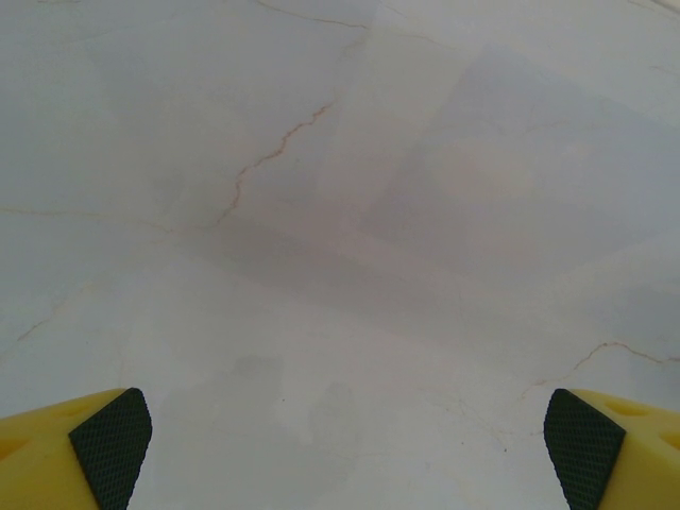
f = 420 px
(1) Who is nearer to the camera, point (x=180, y=423) or point (x=139, y=23)?
Solution: point (x=180, y=423)
(2) Please give distance of point (x=139, y=23) from point (x=306, y=166). A rough figure will do. Say it as you would aloud.
Solution: twelve centimetres
(3) Is point (x=409, y=78) farther from the camera than point (x=437, y=432)?
Solution: yep
(4) Estimate the distance between the camera and point (x=315, y=58). A rough figure will do. Say it as you would aloud.
Solution: twenty-five centimetres
(5) What's the camera's distance to point (x=505, y=69)? A rough figure will do. Say it as you would aloud.
Solution: twenty-eight centimetres
(6) What's the distance to point (x=306, y=166) from the camera position? A rough figure will do. Say it as you would aloud.
Solution: twenty-three centimetres
(7) Between point (x=315, y=58) and point (x=505, y=69), how far is it? A rough figure will do. Say it as you would aloud.
Solution: thirteen centimetres
(8) So how far is point (x=437, y=432) from point (x=409, y=78)? A rough figure will do. Say it as you would aloud.
Solution: twenty centimetres
